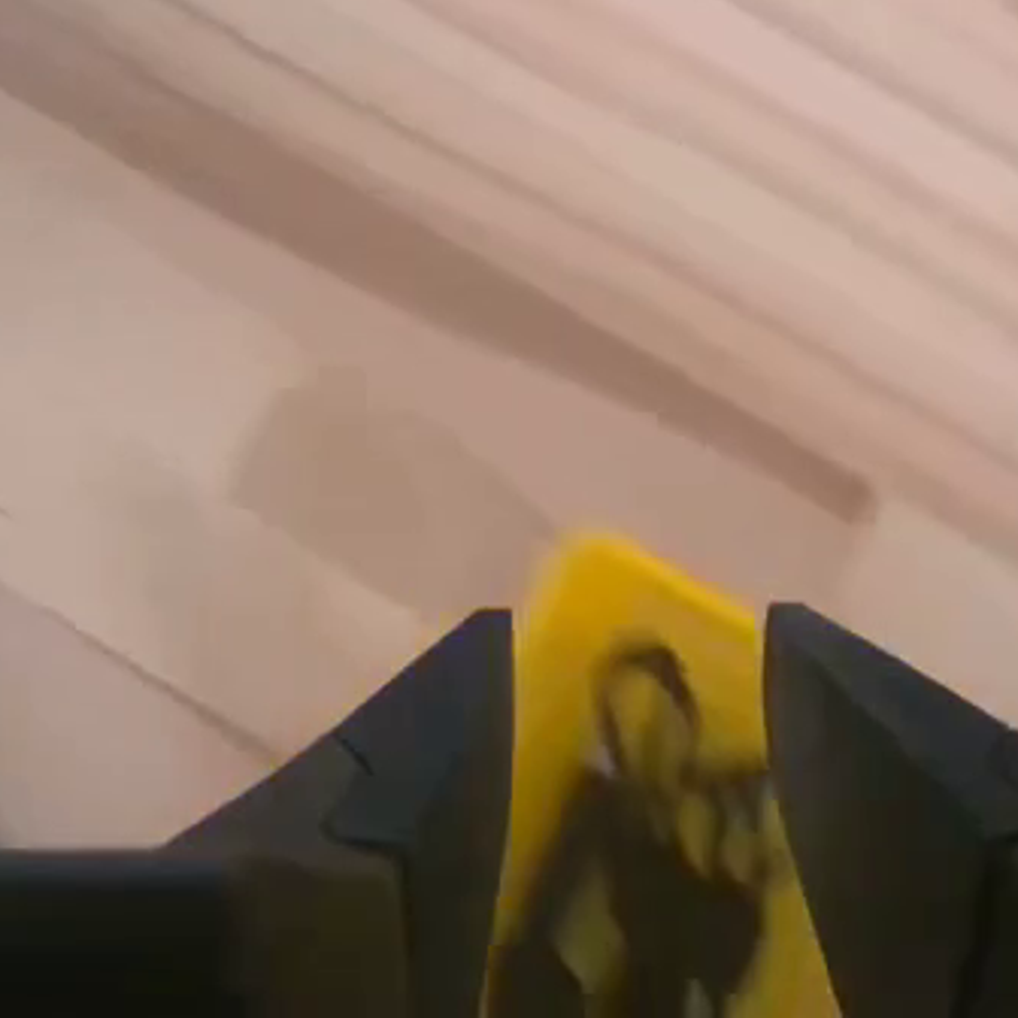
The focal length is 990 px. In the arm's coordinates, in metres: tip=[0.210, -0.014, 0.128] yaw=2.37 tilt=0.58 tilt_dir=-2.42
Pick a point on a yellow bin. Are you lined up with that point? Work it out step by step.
Yellow bin: pixel (634, 610)
Where the gripper would land: (577, 670)
Gap right in the picture ~ 0.012 m
Gap up in the picture ~ 0.012 m
Picture right, in the arm's axes = (cos(yaw), sin(yaw)) = (cos(2.37), sin(2.37)) = (-0.717, 0.697)
Picture up, in the arm's axes = (-sin(yaw), cos(yaw)) = (-0.697, -0.717)
Move = gap right * picture right + gap up * picture up = 0.012 * (-0.717, 0.697) + 0.012 * (-0.697, -0.717) = (-0.017, 0.000) m
New position = tip + move = (0.210, -0.014) + (-0.017, 0.000) = (0.193, -0.014) m
Distance to move = sqrt((-0.017)**2 + 0.000**2) = 0.017 m
Lined up (within 0.02 m)? 0.017 < 0.02, so yes
